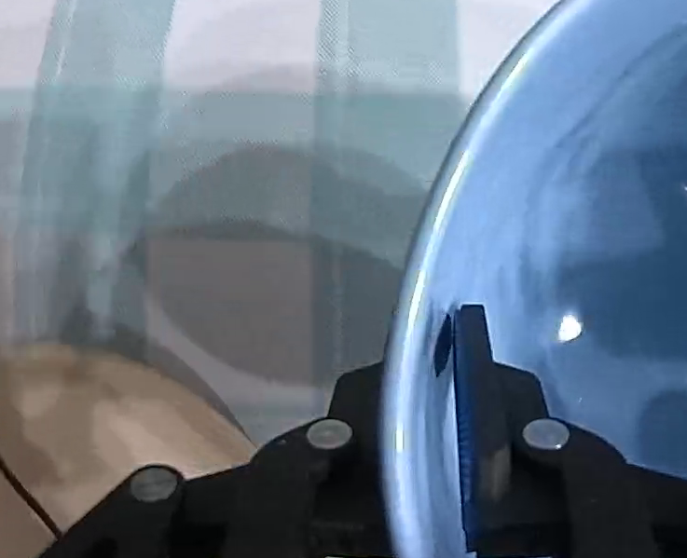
How far off is the beige round dish at (72, 469) from whoever took this picture? Answer in meters.
Answer: around 0.24 meters
distance camera the surface at (225, 455)
Answer in meters.
Answer: around 0.22 meters
What's the range from the camera to the surface at (74, 168)? Answer in meters.
Answer: around 0.25 meters
depth from camera for the surface at (237, 303)
Answer in meters.
Answer: around 0.26 meters
